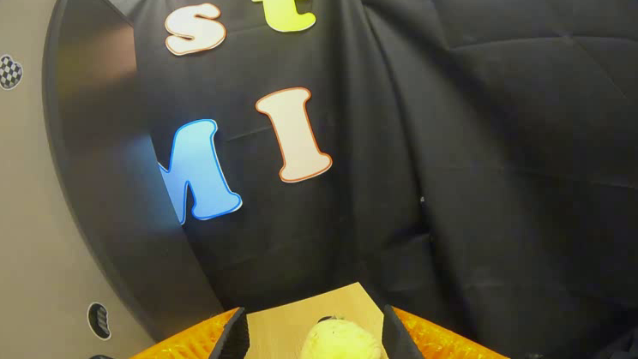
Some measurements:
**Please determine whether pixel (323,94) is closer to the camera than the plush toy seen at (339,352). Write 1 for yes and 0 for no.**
0

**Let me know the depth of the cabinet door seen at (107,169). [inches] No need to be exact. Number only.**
12

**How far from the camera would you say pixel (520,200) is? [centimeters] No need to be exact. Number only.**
51

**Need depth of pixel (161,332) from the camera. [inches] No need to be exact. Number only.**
11

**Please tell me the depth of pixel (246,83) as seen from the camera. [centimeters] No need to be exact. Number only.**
76

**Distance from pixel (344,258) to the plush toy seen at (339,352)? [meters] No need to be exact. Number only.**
0.48

